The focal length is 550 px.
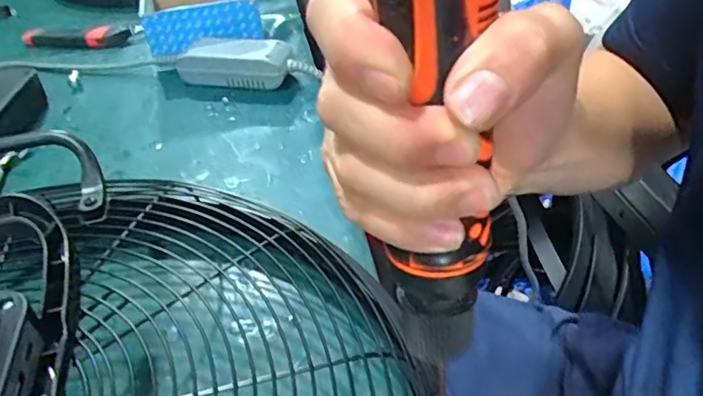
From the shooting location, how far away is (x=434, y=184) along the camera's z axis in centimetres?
17.5

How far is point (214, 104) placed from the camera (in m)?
0.586

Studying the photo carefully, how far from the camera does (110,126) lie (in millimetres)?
574

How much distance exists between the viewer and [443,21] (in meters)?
0.159

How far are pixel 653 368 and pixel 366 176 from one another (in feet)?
0.941

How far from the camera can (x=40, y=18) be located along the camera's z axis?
831 millimetres

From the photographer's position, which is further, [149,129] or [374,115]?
[149,129]

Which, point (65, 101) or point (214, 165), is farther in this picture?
point (65, 101)

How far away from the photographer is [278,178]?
48.6 centimetres

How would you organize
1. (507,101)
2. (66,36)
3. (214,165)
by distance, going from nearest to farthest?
(507,101) → (214,165) → (66,36)

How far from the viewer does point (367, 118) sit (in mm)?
169

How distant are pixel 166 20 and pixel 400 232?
20.05 inches

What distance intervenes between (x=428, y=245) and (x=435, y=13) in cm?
7.7

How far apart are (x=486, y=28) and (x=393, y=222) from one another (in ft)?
0.222

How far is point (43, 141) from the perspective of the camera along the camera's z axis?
360mm

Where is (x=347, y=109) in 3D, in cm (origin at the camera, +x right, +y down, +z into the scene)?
(-0.1, -2.7, 17.1)

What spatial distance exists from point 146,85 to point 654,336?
1.811 feet

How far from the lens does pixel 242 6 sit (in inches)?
24.65

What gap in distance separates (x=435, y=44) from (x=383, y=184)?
4.6 centimetres

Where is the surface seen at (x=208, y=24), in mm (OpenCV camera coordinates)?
(-162, -196, 626)

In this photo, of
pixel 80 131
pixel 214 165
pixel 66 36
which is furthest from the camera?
pixel 66 36

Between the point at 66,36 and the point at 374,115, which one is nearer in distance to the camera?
the point at 374,115

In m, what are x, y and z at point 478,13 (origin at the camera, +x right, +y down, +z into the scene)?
(0.037, -0.054, 0.162)
